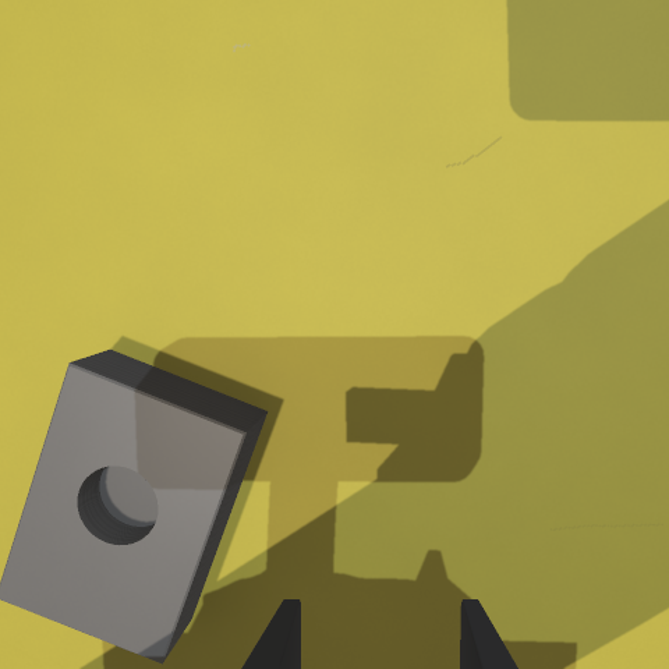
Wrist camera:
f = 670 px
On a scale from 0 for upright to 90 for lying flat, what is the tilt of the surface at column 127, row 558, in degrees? ~90°
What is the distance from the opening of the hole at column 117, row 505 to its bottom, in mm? ~10 mm
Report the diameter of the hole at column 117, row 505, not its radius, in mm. ~19 mm
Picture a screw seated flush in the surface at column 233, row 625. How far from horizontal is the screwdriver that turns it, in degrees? ~90°
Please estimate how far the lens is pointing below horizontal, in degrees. ~78°
